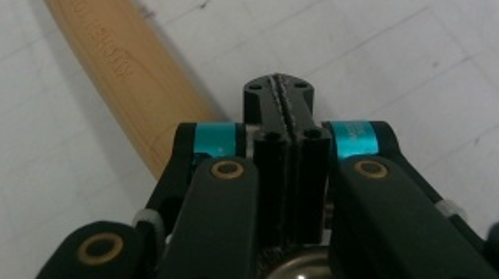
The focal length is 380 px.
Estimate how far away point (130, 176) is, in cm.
11.3
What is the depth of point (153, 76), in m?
0.11
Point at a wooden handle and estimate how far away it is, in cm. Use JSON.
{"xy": [153, 99], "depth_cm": 10.9}
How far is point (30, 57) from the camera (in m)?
0.13
